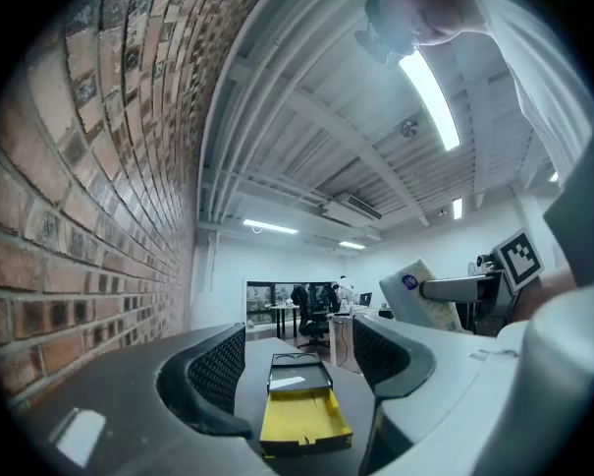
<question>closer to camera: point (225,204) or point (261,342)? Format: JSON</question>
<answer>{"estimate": "point (261,342)"}</answer>
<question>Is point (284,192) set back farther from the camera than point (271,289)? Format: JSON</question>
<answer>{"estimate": false}</answer>
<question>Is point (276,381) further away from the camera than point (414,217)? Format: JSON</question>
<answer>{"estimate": false}</answer>
